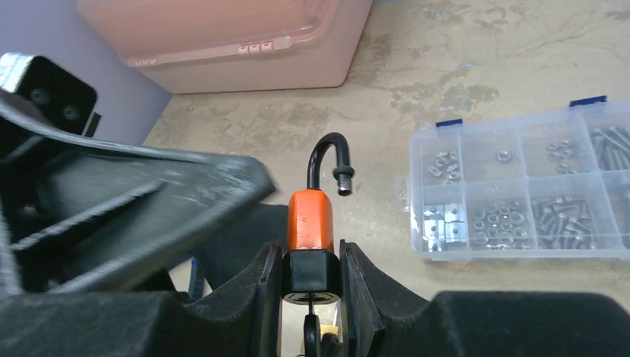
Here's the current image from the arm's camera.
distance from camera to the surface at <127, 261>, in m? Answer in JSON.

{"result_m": 0.099}

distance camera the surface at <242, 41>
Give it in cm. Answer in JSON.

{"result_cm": 44.5}

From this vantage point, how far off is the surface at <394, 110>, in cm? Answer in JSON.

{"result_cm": 43.0}

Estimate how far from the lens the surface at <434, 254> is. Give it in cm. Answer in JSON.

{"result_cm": 28.9}

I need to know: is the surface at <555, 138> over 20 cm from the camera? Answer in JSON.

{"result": true}

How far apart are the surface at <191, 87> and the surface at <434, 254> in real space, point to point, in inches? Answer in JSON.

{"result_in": 20.6}

